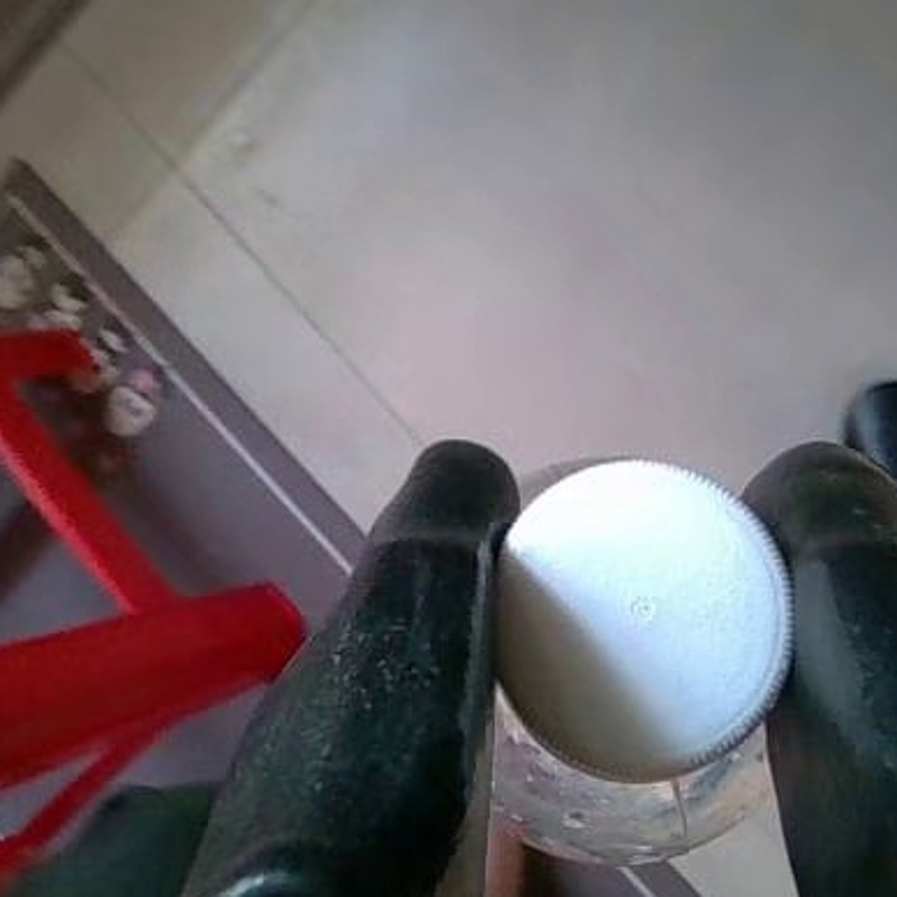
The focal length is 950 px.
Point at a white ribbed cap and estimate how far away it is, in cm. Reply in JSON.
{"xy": [643, 588], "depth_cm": 7.9}
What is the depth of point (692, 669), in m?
0.077
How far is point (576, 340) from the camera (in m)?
0.655
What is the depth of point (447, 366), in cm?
68.4
